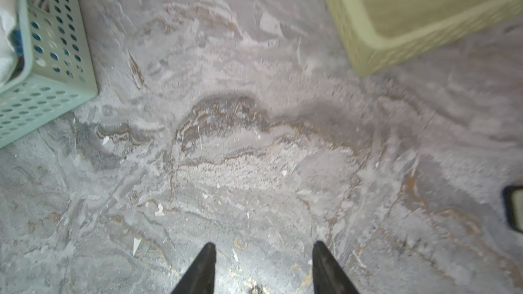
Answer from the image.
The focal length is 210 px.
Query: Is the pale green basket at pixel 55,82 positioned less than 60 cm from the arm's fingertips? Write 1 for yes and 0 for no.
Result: 1
